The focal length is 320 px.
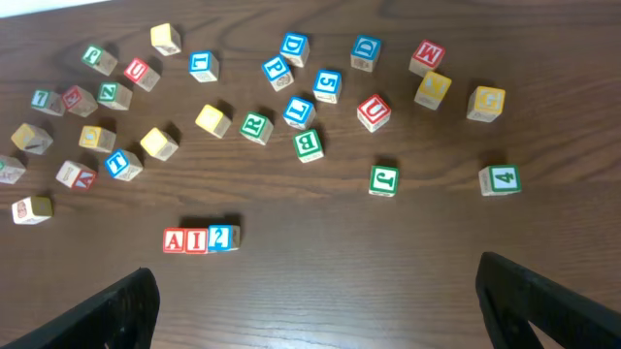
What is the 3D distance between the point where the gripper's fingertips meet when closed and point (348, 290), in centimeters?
30.5

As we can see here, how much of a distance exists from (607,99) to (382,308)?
0.365 meters

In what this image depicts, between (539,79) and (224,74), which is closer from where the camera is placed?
(539,79)

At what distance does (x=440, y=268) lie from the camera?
365 millimetres

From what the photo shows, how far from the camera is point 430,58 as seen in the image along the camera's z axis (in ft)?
1.258

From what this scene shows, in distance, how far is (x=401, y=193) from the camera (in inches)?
15.28

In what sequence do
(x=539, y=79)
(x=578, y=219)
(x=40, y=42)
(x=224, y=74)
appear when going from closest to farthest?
(x=578, y=219)
(x=539, y=79)
(x=224, y=74)
(x=40, y=42)

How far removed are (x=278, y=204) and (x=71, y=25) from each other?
0.478 metres

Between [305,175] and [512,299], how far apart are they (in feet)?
1.113

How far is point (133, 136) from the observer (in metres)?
0.465

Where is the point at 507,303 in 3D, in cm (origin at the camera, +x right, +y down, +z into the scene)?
(5.2, 3.4, 8.1)

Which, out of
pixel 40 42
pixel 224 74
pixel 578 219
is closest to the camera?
pixel 578 219

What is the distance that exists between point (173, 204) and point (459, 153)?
38.2cm

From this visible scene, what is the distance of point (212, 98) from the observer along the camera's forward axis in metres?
0.456

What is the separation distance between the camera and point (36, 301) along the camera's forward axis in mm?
439

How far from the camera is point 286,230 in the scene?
1.319 ft

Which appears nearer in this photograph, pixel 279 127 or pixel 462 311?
pixel 462 311

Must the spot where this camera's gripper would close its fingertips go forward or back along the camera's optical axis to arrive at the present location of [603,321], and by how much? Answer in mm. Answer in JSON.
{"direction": "back", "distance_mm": 38}

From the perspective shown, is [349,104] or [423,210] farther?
[349,104]

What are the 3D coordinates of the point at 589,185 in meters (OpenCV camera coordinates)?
(0.322, 0.014, 0.356)

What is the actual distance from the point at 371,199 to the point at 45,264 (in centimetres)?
47.0

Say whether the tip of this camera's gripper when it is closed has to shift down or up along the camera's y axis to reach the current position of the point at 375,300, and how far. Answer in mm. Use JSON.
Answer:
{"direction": "down", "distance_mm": 115}

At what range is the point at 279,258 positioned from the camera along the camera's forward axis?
39.7cm

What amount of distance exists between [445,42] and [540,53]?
11.6cm

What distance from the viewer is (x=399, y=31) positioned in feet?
1.411

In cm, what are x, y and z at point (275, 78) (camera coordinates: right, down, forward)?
(-4.2, -12.4, 41.2)

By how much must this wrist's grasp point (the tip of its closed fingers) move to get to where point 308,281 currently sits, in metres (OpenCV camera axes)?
(0.001, 0.098, 0.291)
